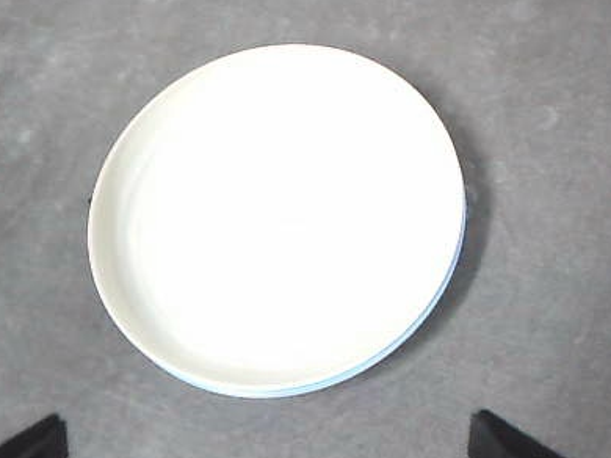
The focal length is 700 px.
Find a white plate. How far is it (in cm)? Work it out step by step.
Pixel: (274, 217)
Endpoints: (105, 307), (448, 135)
Apparent span = sqrt((448 - 105)**2 + (307 - 135)**2) = 384 px
Physical span ~ 20.3 cm
Depth = focal length * physical span / apparent span = 700 * 20.3 / 384 = 37.0 cm
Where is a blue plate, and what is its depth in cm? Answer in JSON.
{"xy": [448, 261], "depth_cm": 34.8}
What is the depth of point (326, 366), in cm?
34.8
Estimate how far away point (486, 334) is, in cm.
35.1
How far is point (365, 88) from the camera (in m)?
0.405
